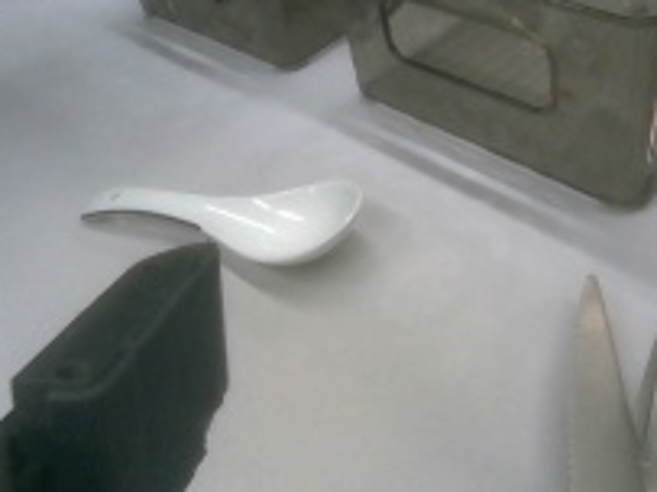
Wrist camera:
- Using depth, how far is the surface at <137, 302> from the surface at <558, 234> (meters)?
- 0.194m
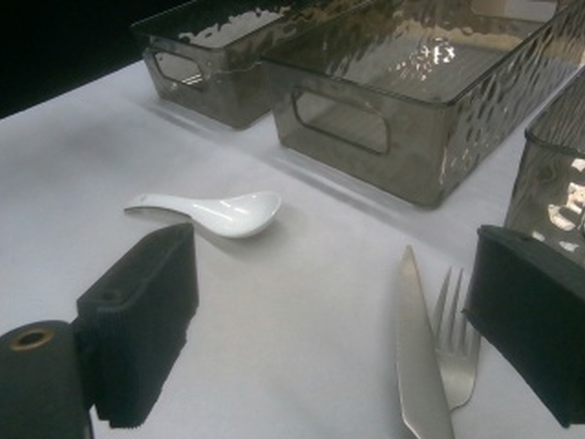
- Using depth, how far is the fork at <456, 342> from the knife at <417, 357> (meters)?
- 0.024m
